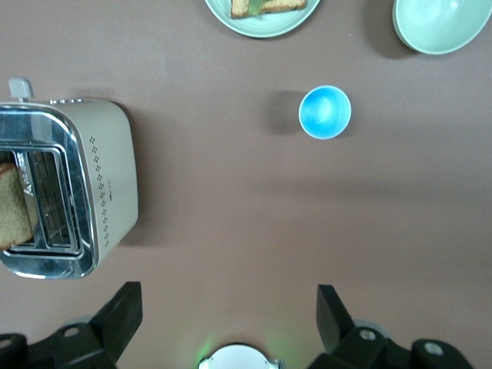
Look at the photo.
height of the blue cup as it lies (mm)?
67 mm
